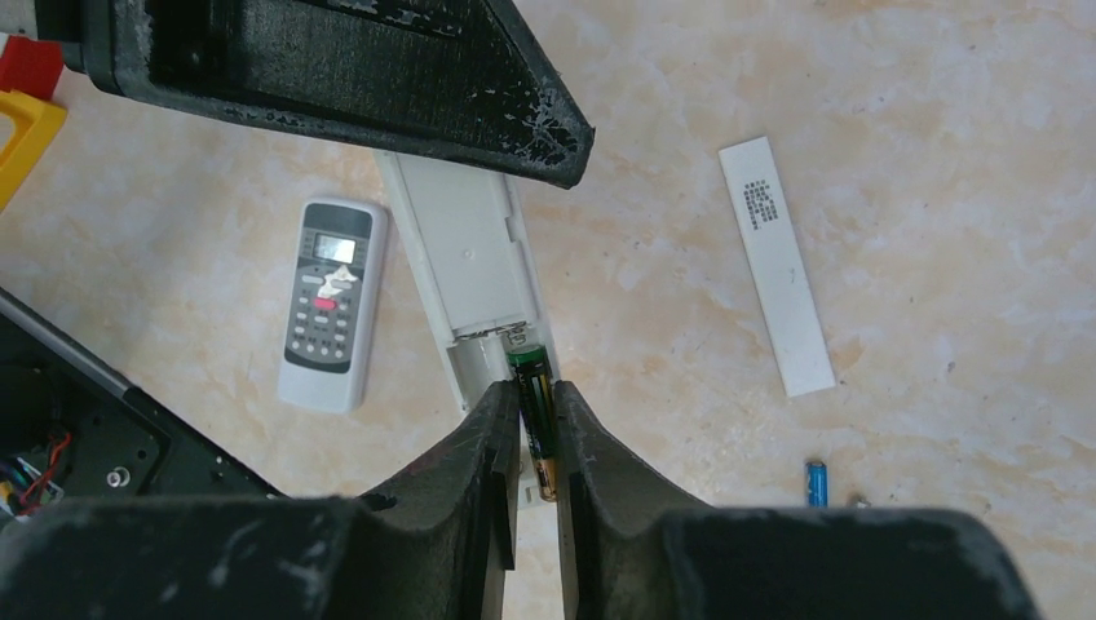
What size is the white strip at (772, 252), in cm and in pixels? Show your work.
Physical size: about 14.9 cm
Endpoints: (742, 144), (812, 390)
Size in pixels = sqrt((812 - 742)^2 + (390 - 144)^2) = 256 px
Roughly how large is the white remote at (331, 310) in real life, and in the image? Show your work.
Physical size: about 13.2 cm
Endpoints: (317, 408), (347, 200)
Size in pixels = sqrt((347 - 317)^2 + (408 - 200)^2) = 210 px
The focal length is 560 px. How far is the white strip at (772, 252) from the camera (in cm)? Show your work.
Depth = focal length * physical size / size in pixels = 560 * 14.9 / 256 = 32.6 cm
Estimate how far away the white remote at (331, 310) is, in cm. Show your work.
Depth = focal length * physical size / size in pixels = 560 * 13.2 / 210 = 35.2 cm
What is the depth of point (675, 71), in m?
0.331
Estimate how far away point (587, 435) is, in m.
0.102
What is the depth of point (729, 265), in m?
0.332
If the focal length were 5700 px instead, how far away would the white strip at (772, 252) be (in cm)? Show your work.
Depth = focal length * physical size / size in pixels = 5700 * 14.9 / 256 = 331.8 cm
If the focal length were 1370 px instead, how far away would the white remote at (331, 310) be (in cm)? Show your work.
Depth = focal length * physical size / size in pixels = 1370 * 13.2 / 210 = 86.1 cm
